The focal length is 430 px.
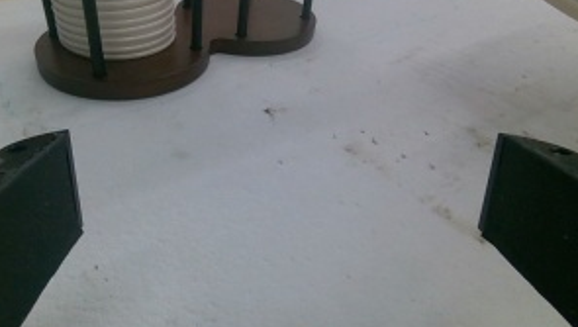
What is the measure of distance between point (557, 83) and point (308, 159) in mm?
212

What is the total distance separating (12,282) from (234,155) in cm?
13.9

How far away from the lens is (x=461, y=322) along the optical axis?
150 millimetres

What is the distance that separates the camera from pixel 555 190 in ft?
0.27

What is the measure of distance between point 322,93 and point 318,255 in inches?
4.85

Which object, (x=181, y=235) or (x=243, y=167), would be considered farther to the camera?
(x=243, y=167)

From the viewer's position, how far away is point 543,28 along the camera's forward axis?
40.3cm

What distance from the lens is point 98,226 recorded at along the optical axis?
155 millimetres

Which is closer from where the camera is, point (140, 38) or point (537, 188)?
point (537, 188)

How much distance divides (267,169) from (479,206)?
0.308 ft

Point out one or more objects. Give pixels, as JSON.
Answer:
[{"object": "brown cup holder", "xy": [257, 20]}]

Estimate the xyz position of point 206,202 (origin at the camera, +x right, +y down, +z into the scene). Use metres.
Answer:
(-0.034, 0.016, 0.173)

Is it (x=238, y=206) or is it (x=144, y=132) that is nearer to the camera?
(x=238, y=206)

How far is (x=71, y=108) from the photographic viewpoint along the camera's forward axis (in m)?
0.21

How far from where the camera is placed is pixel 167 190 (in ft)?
0.57

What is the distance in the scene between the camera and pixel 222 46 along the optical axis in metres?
0.28

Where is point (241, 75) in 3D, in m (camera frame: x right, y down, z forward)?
(-0.030, -0.055, 0.263)

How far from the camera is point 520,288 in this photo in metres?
0.17
